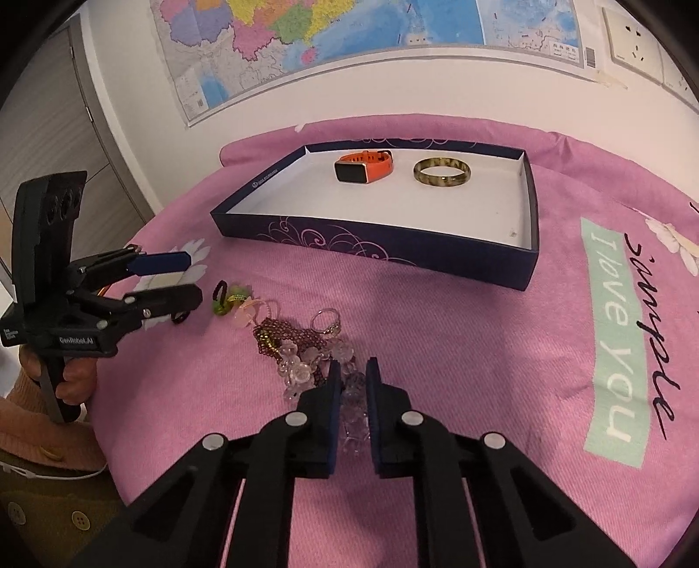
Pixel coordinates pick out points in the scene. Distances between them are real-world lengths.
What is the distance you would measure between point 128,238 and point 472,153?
154.3cm

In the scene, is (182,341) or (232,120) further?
(232,120)

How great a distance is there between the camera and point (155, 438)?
127 mm

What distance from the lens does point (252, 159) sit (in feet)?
1.650

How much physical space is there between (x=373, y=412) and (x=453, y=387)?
53 millimetres

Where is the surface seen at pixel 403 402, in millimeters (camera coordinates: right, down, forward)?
(18, 35, 89)

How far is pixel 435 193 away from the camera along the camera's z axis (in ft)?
0.751

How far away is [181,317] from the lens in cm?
19.3

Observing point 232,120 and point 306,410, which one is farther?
point 232,120

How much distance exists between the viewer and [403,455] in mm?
66

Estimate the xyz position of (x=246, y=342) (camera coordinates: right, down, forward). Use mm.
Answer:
(-68, 26, 164)

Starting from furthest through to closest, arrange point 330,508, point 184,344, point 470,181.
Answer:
point 470,181, point 184,344, point 330,508

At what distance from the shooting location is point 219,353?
0.535 feet

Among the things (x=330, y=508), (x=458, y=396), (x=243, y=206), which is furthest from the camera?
(x=243, y=206)

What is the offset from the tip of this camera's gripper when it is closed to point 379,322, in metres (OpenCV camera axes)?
(0.015, -0.025, 0.023)

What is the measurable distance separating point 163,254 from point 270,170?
0.184 m

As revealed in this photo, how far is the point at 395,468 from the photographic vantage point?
6.4 cm

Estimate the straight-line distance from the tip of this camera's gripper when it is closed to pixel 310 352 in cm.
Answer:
2.6

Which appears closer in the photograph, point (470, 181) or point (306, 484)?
point (306, 484)

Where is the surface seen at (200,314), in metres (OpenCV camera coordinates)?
(-0.123, 0.010, 0.194)

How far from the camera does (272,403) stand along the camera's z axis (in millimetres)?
132

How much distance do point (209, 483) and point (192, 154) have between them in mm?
946

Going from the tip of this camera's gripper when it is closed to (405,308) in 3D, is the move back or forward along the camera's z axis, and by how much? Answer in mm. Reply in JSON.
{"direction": "forward", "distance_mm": 26}

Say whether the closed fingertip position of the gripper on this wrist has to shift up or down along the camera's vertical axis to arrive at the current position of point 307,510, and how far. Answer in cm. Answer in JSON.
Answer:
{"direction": "down", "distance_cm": 5.7}

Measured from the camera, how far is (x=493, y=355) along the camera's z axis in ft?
0.400

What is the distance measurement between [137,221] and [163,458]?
4.872 ft

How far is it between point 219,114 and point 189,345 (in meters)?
0.630
